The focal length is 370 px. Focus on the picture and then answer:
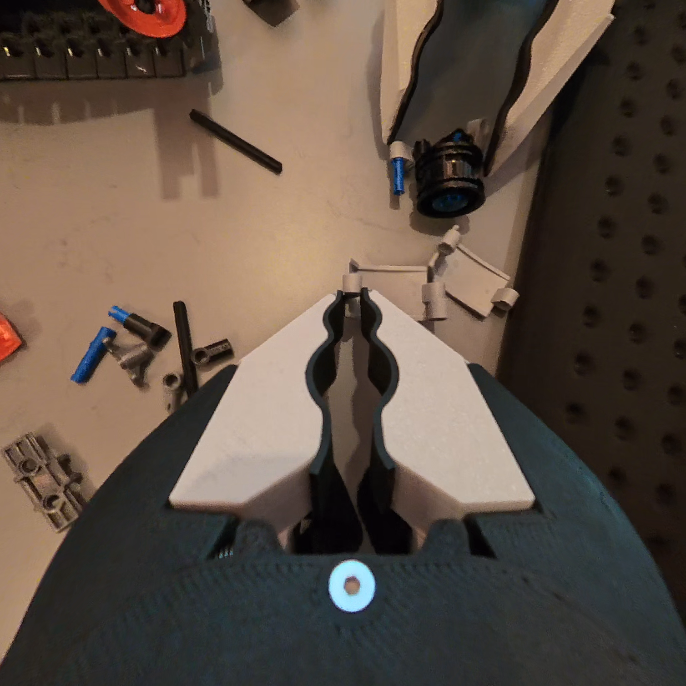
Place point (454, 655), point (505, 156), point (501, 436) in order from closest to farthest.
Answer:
point (454, 655) → point (501, 436) → point (505, 156)

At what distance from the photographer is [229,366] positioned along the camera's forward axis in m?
0.10

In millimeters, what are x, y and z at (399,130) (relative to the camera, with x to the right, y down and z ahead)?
(28, -107, 180)

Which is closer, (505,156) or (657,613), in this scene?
(657,613)

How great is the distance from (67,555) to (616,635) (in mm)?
77

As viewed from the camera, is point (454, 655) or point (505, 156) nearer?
point (454, 655)

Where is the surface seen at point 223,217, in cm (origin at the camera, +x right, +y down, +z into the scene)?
(-5.4, -5.8, 16.7)

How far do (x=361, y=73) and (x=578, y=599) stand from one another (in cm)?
21.7

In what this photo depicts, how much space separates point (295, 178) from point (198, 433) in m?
0.14

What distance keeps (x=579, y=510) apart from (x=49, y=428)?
0.18 metres

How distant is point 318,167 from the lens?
0.569 feet

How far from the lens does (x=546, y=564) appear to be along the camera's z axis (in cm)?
5.5

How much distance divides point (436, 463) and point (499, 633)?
0.091ft

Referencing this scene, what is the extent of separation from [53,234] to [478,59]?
0.22 m

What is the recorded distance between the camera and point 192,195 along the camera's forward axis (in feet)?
0.55

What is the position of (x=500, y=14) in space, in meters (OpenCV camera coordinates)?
(0.087, -0.181, 0.193)

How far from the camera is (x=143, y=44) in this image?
0.17 metres

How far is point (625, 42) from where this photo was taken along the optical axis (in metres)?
0.17

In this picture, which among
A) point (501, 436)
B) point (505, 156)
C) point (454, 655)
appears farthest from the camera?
point (505, 156)

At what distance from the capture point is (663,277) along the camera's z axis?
0.16m

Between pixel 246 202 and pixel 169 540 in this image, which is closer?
pixel 169 540

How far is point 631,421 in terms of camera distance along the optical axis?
0.15 metres

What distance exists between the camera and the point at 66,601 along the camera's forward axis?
0.176 feet
